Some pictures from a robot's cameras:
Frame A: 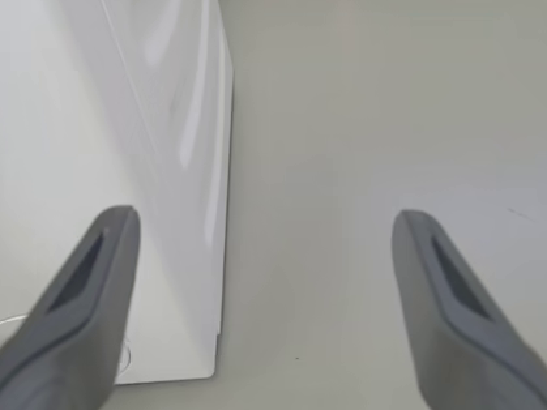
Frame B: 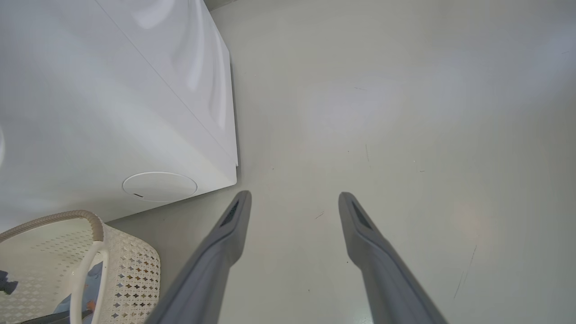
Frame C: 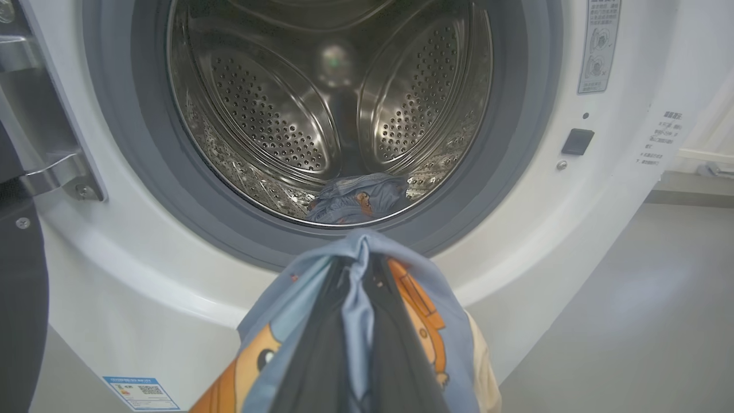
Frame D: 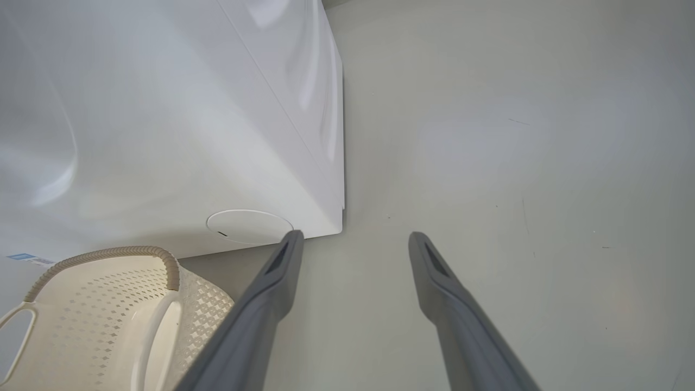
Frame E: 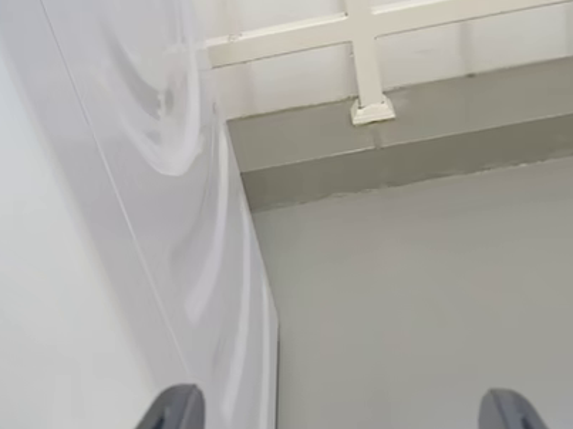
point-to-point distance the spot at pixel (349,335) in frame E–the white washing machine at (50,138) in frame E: 55.6 centimeters.
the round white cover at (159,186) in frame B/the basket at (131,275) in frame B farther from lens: The round white cover.
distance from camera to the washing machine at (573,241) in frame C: 28.4 centimeters.
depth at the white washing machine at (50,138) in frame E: 30.7 centimeters.
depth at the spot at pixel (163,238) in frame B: 40.6 centimeters.
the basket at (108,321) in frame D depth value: 41.7 centimeters.
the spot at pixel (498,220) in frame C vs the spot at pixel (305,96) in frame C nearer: The spot at pixel (498,220) in frame C.
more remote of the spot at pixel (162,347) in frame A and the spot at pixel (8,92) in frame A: The spot at pixel (162,347) in frame A.
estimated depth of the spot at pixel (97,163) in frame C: 21.0 centimeters.
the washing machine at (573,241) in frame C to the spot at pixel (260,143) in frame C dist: 55.6 centimeters.
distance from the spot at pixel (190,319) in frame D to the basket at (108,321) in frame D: 27.8 centimeters.
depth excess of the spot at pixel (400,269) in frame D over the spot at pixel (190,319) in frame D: 6.0 centimeters.
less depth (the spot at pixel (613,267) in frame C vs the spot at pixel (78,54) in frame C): The spot at pixel (78,54) in frame C.
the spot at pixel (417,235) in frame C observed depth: 29.6 centimeters.
